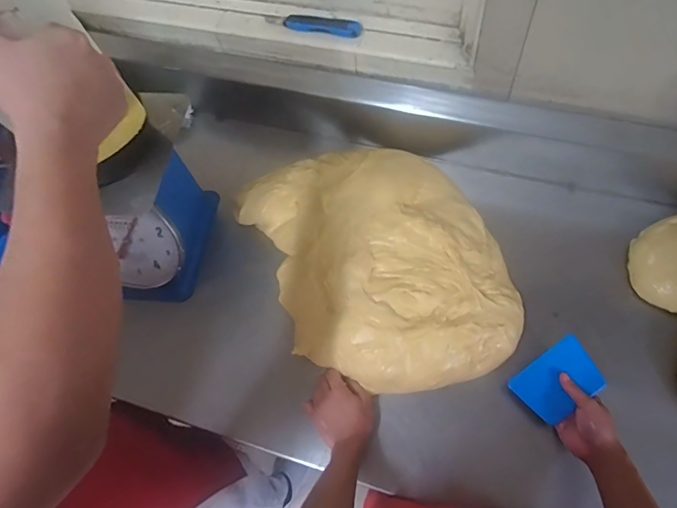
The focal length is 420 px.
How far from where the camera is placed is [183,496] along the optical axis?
2.280 ft

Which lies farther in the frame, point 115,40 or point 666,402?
point 115,40

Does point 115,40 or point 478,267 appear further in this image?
point 115,40

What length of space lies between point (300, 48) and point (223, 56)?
7.16 inches

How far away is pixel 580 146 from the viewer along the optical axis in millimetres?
755

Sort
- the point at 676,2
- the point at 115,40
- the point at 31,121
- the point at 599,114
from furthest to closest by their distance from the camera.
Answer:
1. the point at 115,40
2. the point at 599,114
3. the point at 676,2
4. the point at 31,121

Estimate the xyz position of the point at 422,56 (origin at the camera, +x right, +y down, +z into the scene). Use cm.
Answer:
(15.5, -36.0, 74.5)

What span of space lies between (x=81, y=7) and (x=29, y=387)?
0.969 meters

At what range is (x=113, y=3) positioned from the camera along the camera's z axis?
3.060 feet

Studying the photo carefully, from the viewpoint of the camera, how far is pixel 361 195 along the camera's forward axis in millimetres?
786

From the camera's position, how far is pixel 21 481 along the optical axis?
0.936 ft

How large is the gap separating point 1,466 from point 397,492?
0.514m

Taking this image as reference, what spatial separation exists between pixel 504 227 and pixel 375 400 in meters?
0.419

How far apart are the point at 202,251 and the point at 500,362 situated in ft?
2.014

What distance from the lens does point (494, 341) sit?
0.652 metres

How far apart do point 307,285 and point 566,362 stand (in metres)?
0.435

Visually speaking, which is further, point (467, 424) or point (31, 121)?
point (467, 424)

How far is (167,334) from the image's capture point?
80.1 cm

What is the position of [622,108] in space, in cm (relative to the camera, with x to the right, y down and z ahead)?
(49.3, -25.2, 67.6)

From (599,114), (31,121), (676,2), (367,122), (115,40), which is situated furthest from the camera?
(115,40)

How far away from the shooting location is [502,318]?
661mm

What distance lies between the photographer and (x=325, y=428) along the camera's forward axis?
2.119 ft

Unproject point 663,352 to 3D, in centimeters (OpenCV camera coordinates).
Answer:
(55.4, 16.7, 65.9)
